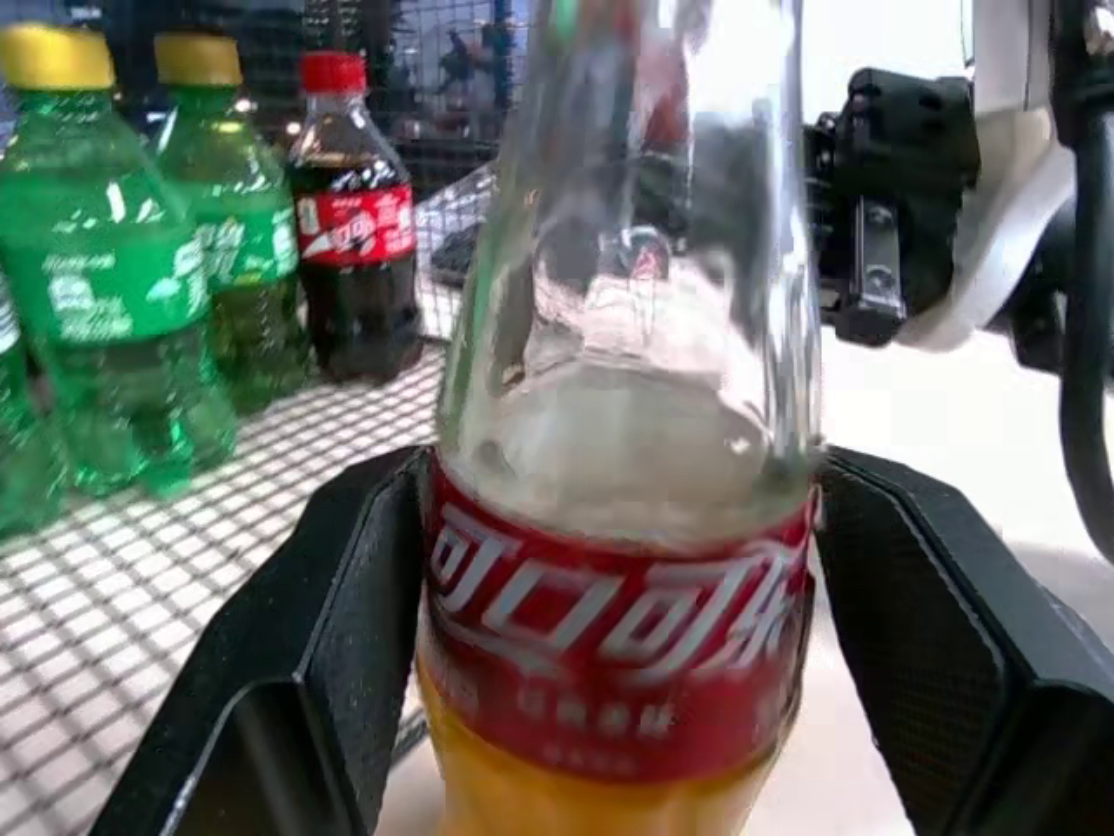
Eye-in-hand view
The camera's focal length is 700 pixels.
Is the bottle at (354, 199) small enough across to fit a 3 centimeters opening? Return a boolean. false
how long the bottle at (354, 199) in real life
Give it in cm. 15.6
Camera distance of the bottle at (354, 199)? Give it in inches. 12.8
